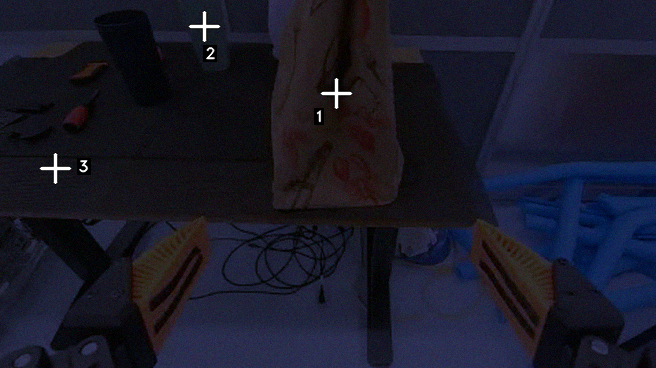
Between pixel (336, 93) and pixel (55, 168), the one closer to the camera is pixel (336, 93).
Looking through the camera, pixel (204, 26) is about 70.8 cm away.
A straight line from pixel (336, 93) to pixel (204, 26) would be 50.0 cm long.
